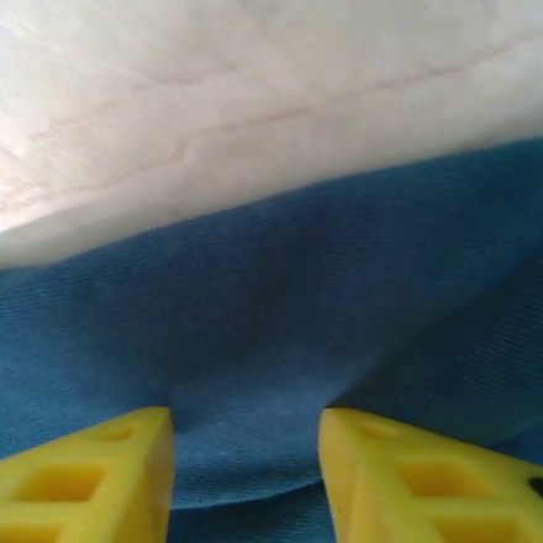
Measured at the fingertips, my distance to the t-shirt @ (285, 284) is 0.035 m.
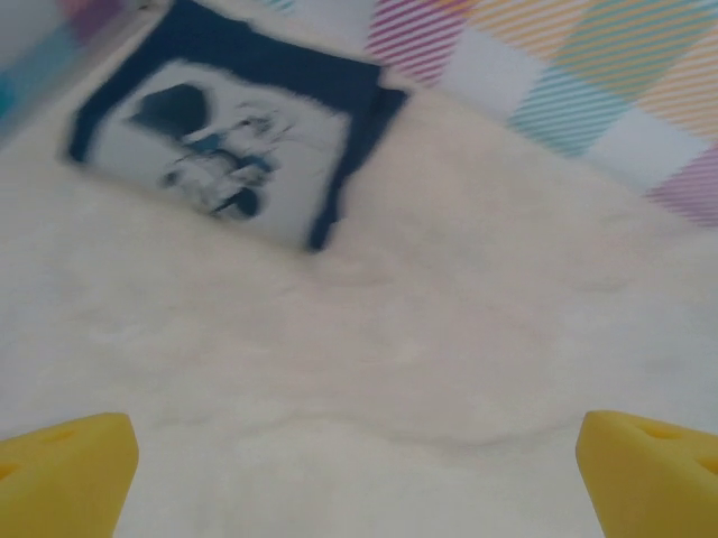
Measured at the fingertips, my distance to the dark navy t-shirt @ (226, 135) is 0.322 m.
